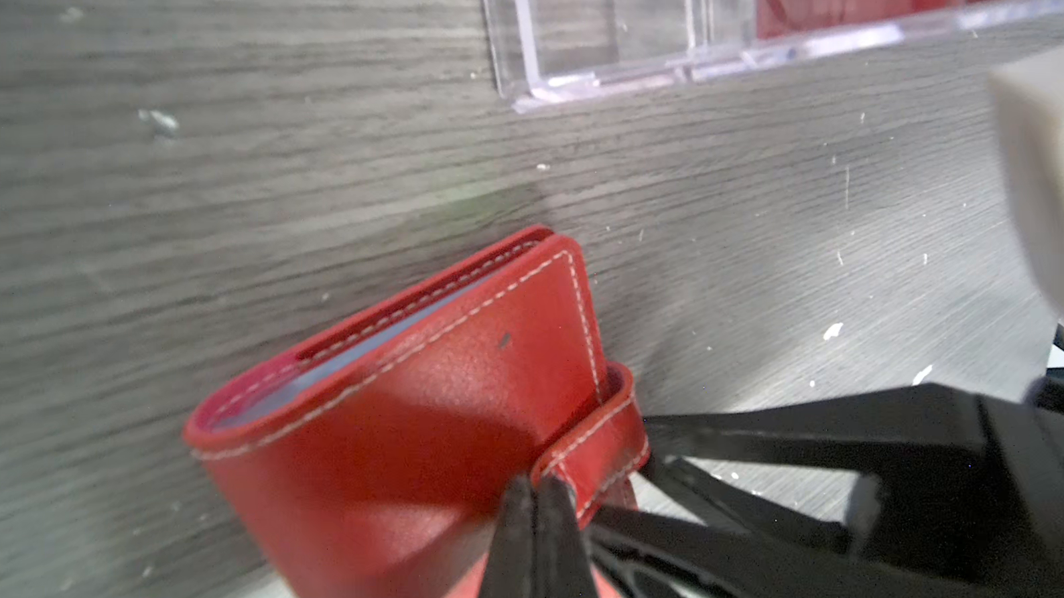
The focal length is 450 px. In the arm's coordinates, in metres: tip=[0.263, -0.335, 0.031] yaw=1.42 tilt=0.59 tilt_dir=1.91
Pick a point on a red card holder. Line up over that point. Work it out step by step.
Red card holder: pixel (361, 446)
Going straight down, the gripper lands at: (479, 459)
Offset right in the image ≈ -0.030 m
Offset up in the image ≈ 0.024 m
Image right, in the arm's axes = (cos(yaw), sin(yaw)) = (cos(1.42), sin(1.42)) = (0.150, 0.989)
Image up, in the arm's axes = (-sin(yaw), cos(yaw)) = (-0.989, 0.150)
Move = offset right * image right + offset up * image up = -0.030 * (0.150, 0.989) + 0.024 * (-0.989, 0.150) = (-0.028, -0.026) m
Goal = tip + move = (0.263, -0.335) + (-0.028, -0.026) = (0.235, -0.361) m
Distance to move = sqrt((-0.028)^2 + (-0.026)^2) = 0.038 m
Lined up already (within 0.02 m)? 0.038 >= 0.02, so no
